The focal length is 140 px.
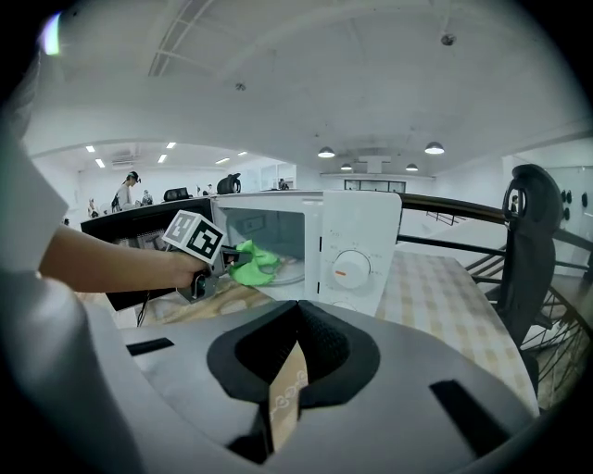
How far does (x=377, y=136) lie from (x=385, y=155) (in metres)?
1.510

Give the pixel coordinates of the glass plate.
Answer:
(289, 269)

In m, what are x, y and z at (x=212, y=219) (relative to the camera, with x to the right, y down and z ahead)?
(-0.251, -0.040, 0.376)

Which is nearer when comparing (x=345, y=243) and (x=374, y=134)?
(x=345, y=243)

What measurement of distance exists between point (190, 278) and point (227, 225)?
0.743 feet

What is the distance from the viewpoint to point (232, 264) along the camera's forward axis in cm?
28.8

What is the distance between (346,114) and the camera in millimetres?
3321

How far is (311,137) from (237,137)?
2.743m

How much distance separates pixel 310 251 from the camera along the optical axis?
0.220 metres

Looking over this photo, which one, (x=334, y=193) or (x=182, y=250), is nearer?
(x=334, y=193)

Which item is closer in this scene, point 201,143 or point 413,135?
point 201,143

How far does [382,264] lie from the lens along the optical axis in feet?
0.451

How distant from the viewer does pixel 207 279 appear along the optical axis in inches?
9.08

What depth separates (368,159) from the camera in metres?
5.473

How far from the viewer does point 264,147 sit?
3.965 metres

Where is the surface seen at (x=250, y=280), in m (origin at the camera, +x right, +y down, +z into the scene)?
(-0.116, 0.118, 0.326)

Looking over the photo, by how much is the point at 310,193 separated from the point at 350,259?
108 millimetres

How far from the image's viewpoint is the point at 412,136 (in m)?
3.521
